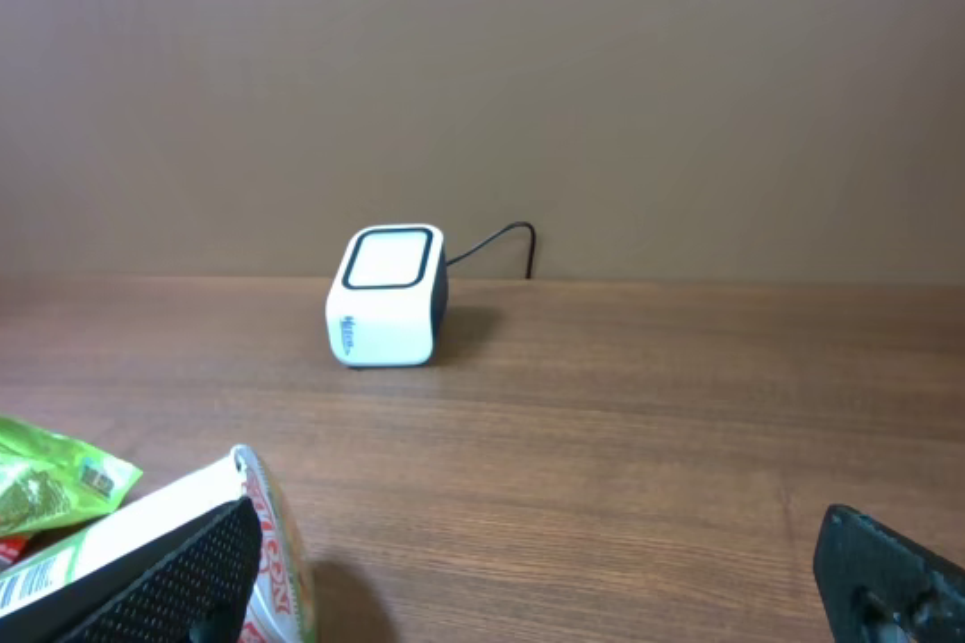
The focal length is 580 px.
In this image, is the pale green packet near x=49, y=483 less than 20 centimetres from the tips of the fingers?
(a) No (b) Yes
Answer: a
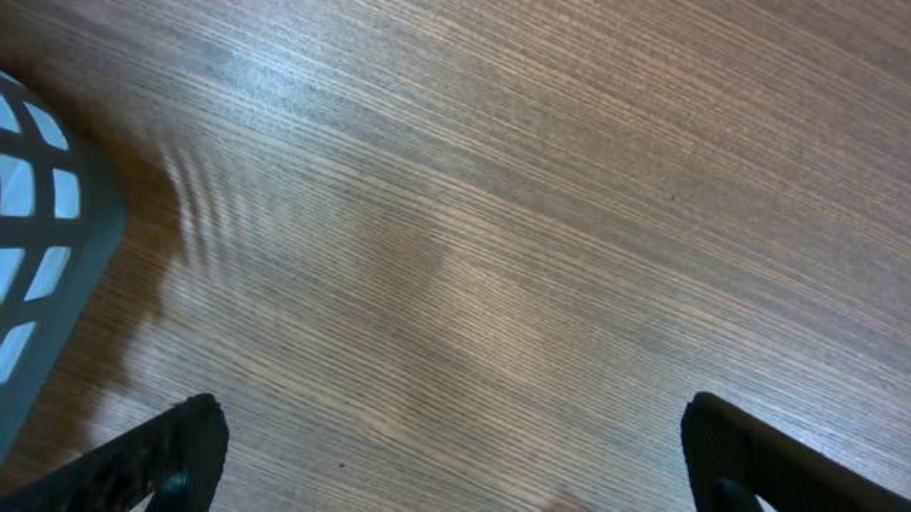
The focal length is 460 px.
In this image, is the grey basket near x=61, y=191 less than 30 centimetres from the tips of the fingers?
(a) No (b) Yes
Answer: b
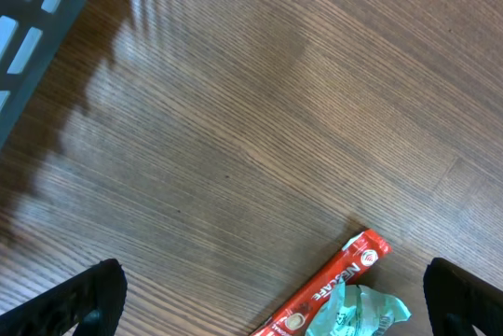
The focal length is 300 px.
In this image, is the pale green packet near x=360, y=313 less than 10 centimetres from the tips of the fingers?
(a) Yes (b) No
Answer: b
